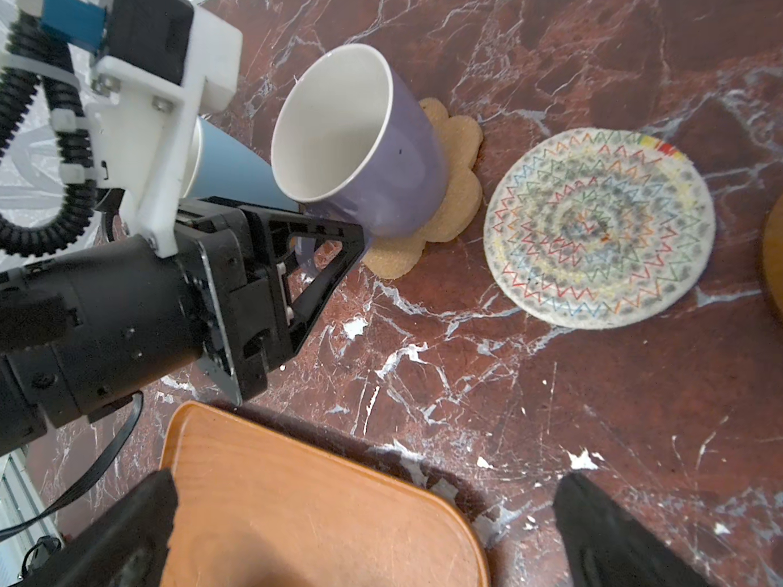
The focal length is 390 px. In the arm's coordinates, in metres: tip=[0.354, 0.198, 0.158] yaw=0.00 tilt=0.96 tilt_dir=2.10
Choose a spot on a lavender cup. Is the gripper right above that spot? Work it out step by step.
Lavender cup: at (345, 89)
Spot straight below the gripper: (514, 441)
Error right in the image: about -0.059 m
Error up in the image: about 0.197 m
Image right, in the arm's axes = (cos(yaw), sin(yaw)) = (cos(0.00), sin(0.00)) = (1.000, 0.000)
Image up, in the arm's axes = (-sin(yaw), cos(yaw)) = (0.000, 1.000)
Move = error right * image right + error up * image up = -0.059 * (1.000, 0.000) + 0.197 * (0.000, 1.000) = (-0.059, 0.197) m
Target = tip + move = (0.354, 0.198) + (-0.059, 0.197) = (0.295, 0.395) m
Length of the move = sqrt((-0.059)^2 + 0.197^2) = 0.206 m
Lined up (within 0.02 m)? 0.206 >= 0.02, so no
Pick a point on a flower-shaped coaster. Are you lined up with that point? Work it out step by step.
Flower-shaped coaster: at (394, 254)
Spot straight below the gripper: (514, 441)
Error right in the image: about -0.065 m
Error up in the image: about 0.112 m
Image right, in the arm's axes = (cos(yaw), sin(yaw)) = (cos(0.00), sin(0.00)) = (1.000, 0.000)
Image up, in the arm's axes = (-sin(yaw), cos(yaw)) = (0.000, 1.000)
Move = error right * image right + error up * image up = -0.065 * (1.000, 0.000) + 0.112 * (0.000, 1.000) = (-0.065, 0.112) m
Target = tip + move = (0.354, 0.198) + (-0.065, 0.112) = (0.289, 0.310) m
Length of the move = sqrt((-0.065)^2 + 0.112^2) = 0.129 m
Lined up (within 0.02 m)? 0.129 >= 0.02, so no
